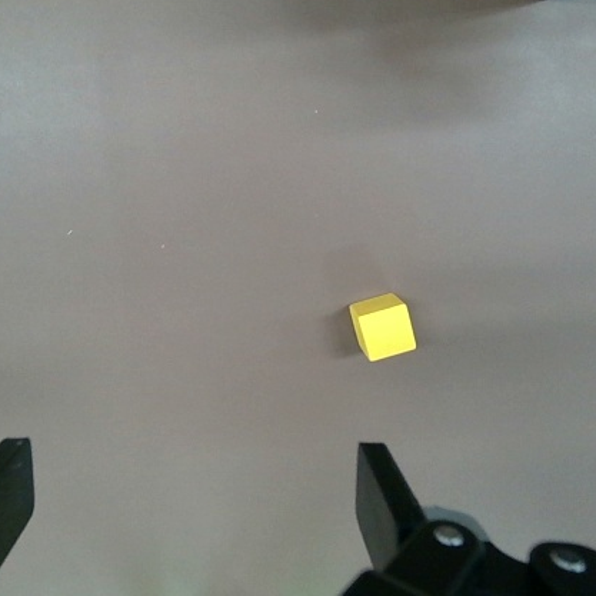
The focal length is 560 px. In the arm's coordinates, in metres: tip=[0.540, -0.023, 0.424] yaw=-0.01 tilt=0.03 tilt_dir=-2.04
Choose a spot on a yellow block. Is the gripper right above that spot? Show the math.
Yellow block: pixel (380, 318)
Going straight down, the gripper lands at: (228, 253)
Offset right in the image ~ 0.150 m
Offset up in the image ~ -0.059 m
Image right, in the arm's axes = (cos(yaw), sin(yaw)) = (cos(-0.01), sin(-0.01)) = (1.000, -0.010)
Image up, in the arm's axes = (-sin(yaw), cos(yaw)) = (0.010, 1.000)
Move = offset right * image right + offset up * image up = 0.150 * (1.000, -0.010) + (-0.059) * (0.010, 1.000) = (0.149, -0.060) m
Goal = tip + move = (0.540, -0.023) + (0.149, -0.060) = (0.689, -0.083) m
Distance to move = sqrt(0.149**2 + (-0.060)**2) = 0.161 m
Lined up (within 0.02 m)? 0.161 >= 0.02, so no
